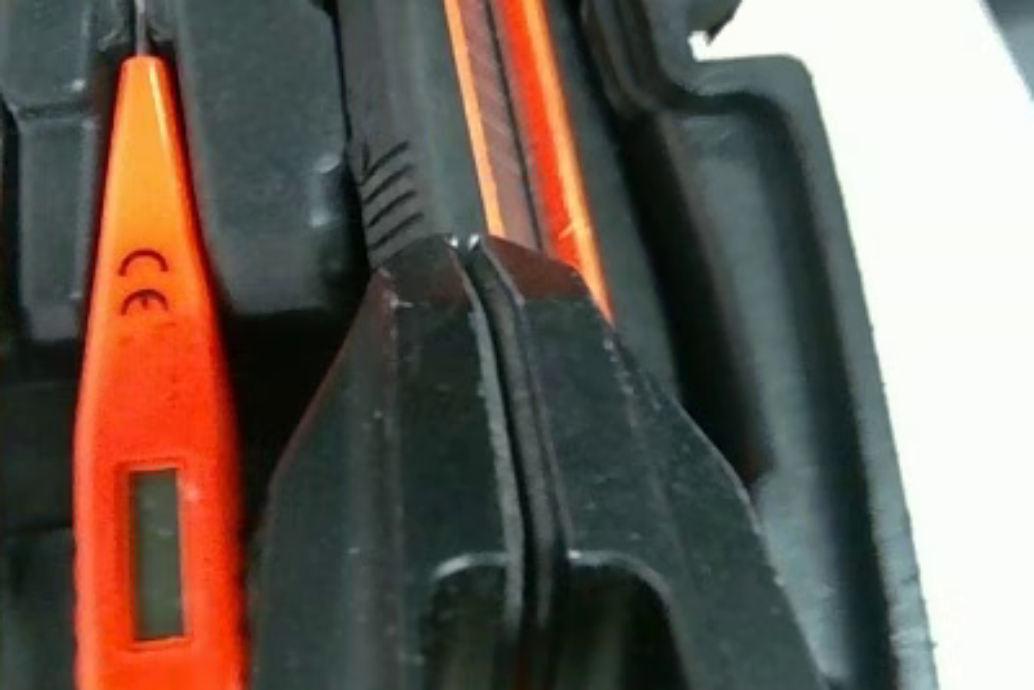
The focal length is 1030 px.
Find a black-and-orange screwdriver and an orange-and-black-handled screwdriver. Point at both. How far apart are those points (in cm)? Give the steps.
Black-and-orange screwdriver: at (461, 127), depth: about 10.9 cm
Orange-and-black-handled screwdriver: at (156, 448), depth: about 10.5 cm
Gap in the image plane: about 4.6 cm
Depth gap = 10.9 - 10.5 = 0.4 cm
Total distance = sqrt(gap in the image plane^2 + depth gap^2) = sqrt(4.6^2 + 0.4^2) = 4.6 cm
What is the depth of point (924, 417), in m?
0.123
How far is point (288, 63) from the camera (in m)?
0.122
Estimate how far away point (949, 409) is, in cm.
12.3
